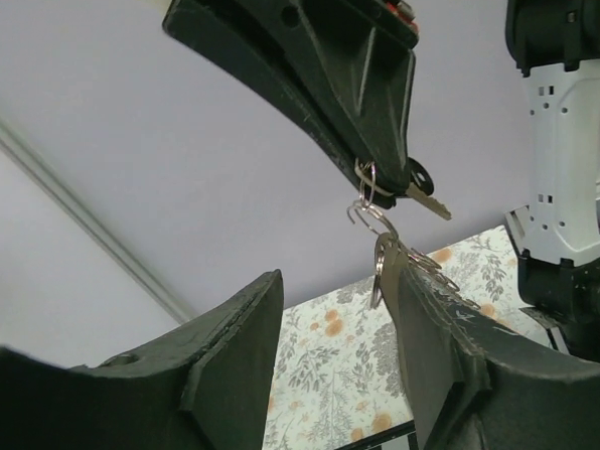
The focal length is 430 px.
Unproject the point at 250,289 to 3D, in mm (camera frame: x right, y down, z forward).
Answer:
(-13, 17, 118)

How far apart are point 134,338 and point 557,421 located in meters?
0.966

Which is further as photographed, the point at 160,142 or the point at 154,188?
the point at 154,188

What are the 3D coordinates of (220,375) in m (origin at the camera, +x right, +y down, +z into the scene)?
(-0.013, 0.025, 0.075)

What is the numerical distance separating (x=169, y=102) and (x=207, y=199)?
0.192m

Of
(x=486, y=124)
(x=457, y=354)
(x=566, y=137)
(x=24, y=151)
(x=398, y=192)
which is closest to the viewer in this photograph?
(x=457, y=354)

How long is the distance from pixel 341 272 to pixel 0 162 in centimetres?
65.9

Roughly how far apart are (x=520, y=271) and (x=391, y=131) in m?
0.356

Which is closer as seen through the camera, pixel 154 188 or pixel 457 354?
pixel 457 354

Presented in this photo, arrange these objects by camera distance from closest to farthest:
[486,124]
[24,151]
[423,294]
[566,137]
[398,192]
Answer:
[423,294] < [398,192] < [566,137] < [486,124] < [24,151]

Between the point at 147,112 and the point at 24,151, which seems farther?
the point at 24,151

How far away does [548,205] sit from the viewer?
408 millimetres

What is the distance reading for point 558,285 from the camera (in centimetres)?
41.3

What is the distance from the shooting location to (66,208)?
2.932ft

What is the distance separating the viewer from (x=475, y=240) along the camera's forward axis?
0.756 metres

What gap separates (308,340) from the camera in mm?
817

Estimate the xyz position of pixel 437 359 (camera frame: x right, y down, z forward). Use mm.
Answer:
(25, 24, 76)

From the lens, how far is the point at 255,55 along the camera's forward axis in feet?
0.592

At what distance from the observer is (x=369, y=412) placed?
0.604m

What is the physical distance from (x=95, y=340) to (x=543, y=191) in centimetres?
79.5

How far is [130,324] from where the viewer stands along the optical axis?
91.6cm

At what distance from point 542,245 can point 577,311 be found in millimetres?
74

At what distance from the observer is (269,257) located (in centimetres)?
90.5
